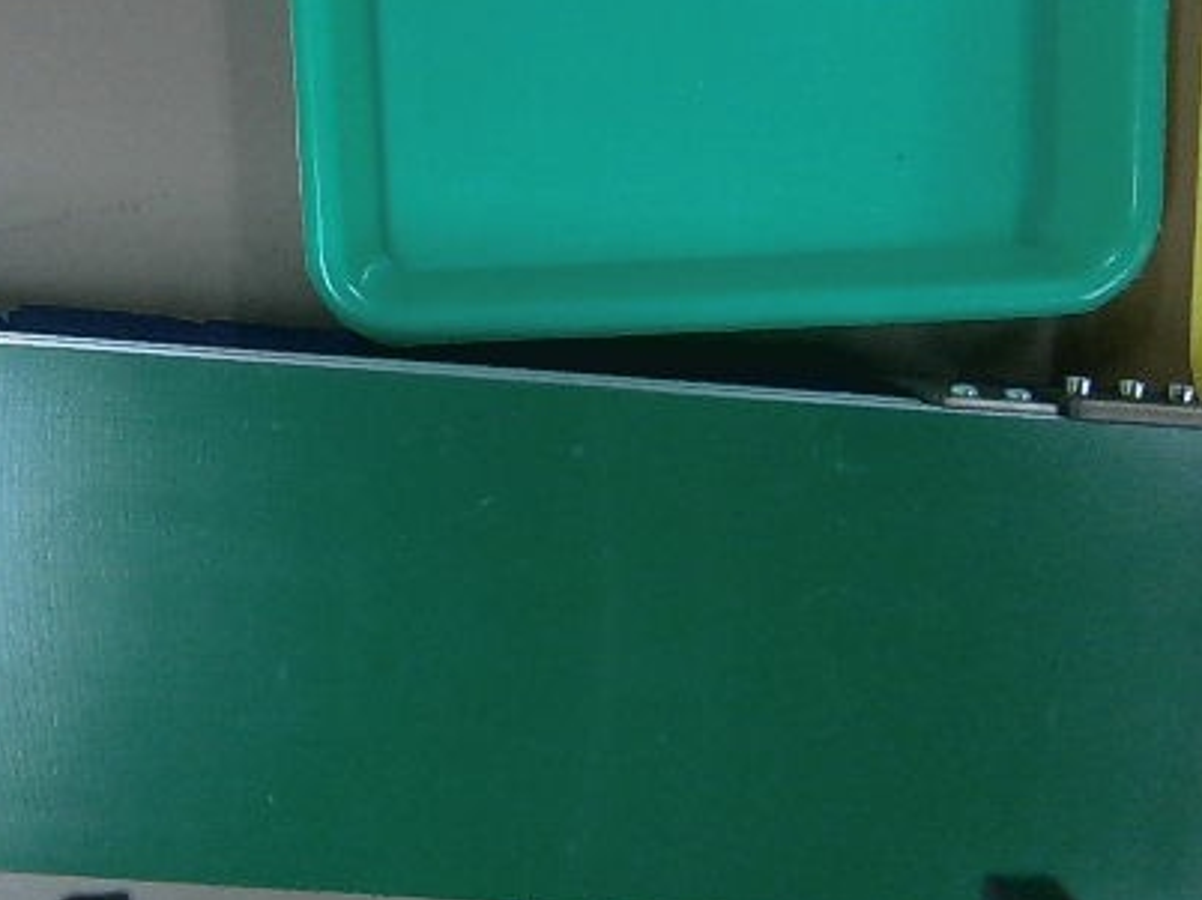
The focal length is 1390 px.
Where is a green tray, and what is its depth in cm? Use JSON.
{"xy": [716, 13], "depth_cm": 42.1}
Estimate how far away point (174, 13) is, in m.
0.426
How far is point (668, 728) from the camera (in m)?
0.388
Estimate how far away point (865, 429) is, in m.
0.374
